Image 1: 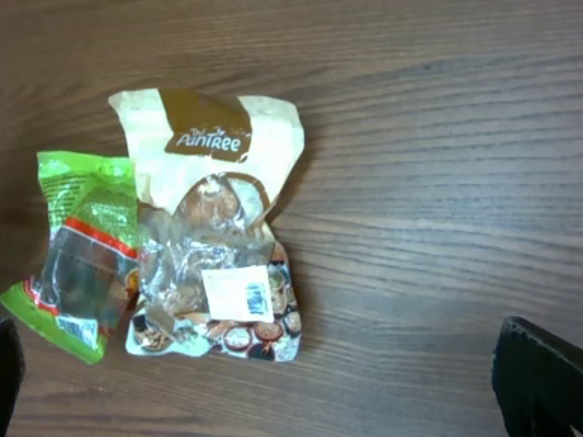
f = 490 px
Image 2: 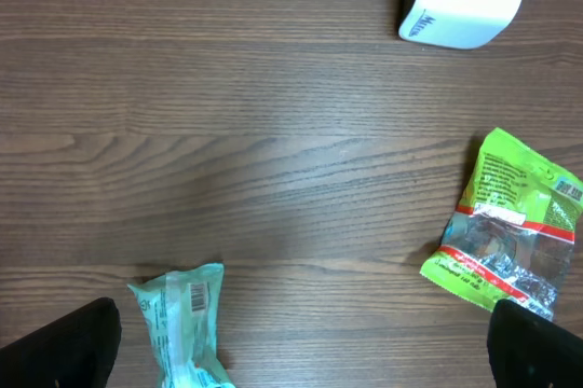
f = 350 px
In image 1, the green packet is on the left.
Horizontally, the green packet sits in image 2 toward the right.
